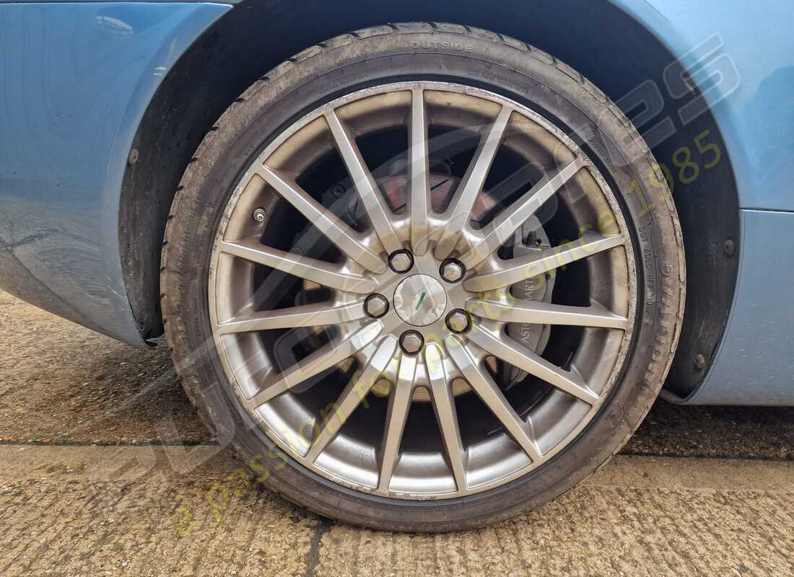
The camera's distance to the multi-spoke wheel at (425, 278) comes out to 37.1 in.
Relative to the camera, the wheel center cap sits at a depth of 37.2 in.
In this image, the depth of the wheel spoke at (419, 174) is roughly 36.1 in.
